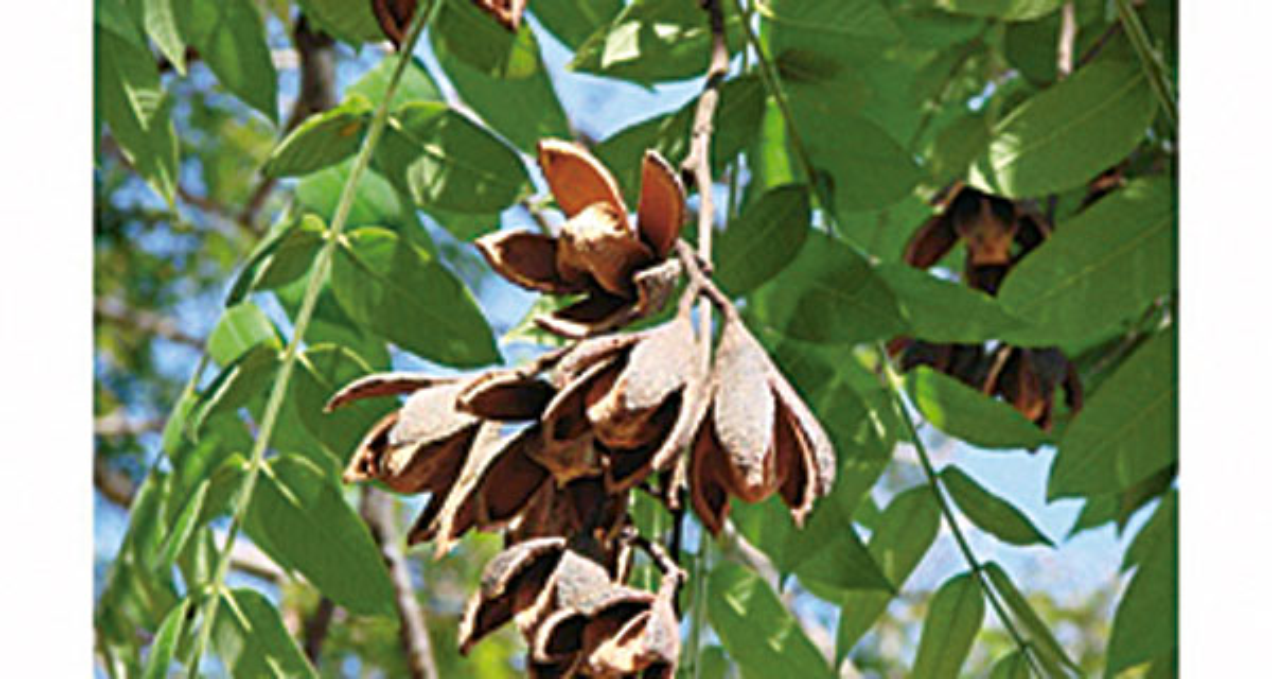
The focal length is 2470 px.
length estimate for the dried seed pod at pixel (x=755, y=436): 5.4 centimetres
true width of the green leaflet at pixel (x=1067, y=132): 3.5 centimetres
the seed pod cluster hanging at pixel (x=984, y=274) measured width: 7.6 centimetres
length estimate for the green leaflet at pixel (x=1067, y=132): 6.9 centimetres
